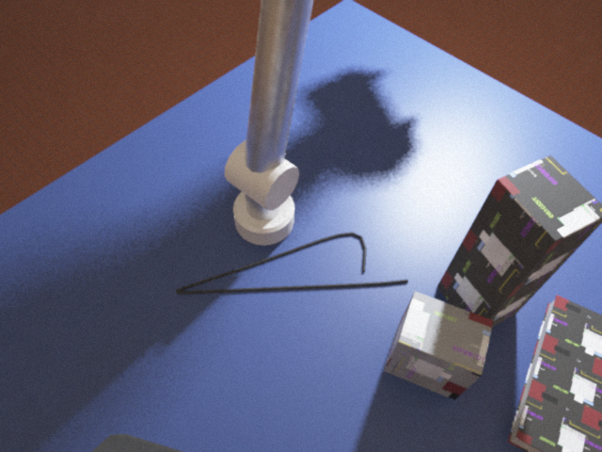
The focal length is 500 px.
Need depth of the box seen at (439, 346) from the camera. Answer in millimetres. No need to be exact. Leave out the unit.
468
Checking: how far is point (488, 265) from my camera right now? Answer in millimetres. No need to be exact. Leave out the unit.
488
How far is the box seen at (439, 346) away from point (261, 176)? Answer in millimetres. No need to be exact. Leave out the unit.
246
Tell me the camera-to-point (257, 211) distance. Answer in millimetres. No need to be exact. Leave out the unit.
588
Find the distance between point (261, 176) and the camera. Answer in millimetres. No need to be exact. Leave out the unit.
533
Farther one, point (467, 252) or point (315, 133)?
point (315, 133)
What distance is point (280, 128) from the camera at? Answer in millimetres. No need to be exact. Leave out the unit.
496
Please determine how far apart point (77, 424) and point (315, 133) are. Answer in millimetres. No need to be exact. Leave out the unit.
473
